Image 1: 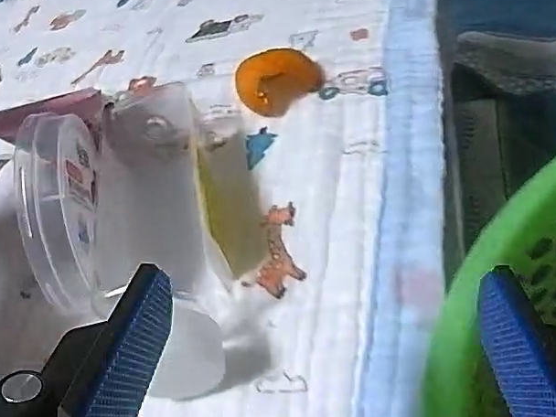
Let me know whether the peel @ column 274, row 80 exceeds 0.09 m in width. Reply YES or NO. NO.
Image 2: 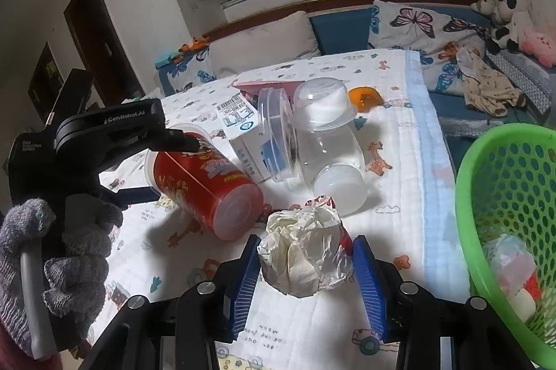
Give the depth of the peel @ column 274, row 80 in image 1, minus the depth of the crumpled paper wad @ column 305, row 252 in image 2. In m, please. 0.214 m.
